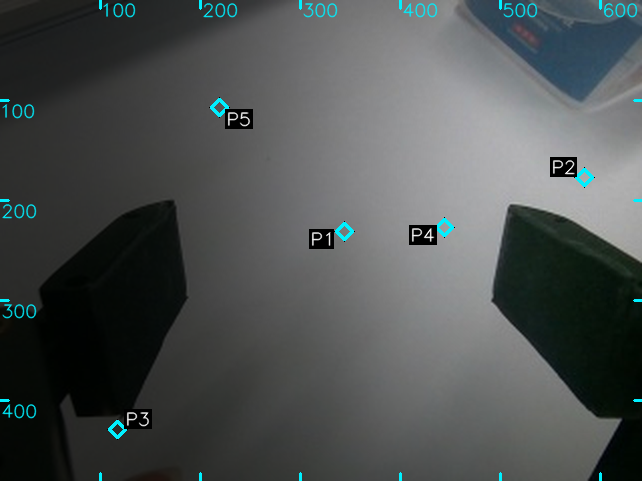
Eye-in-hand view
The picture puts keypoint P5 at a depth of 21.2 centimeters.
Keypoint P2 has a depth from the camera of 23.3 centimeters.
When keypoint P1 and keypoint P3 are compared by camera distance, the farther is keypoint P1.
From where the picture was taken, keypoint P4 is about 19.9 centimeters away.
